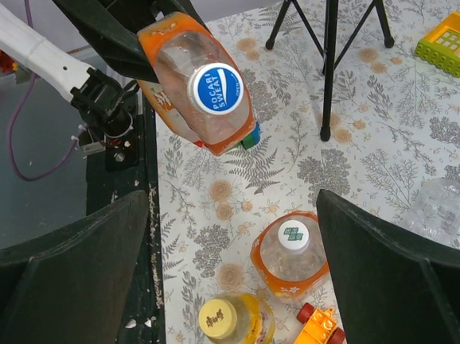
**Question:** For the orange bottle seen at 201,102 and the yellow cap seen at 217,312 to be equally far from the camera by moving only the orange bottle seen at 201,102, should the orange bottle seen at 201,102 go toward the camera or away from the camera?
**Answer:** away from the camera

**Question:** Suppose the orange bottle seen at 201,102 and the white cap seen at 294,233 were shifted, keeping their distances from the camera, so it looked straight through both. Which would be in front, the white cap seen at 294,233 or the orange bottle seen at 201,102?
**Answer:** the orange bottle

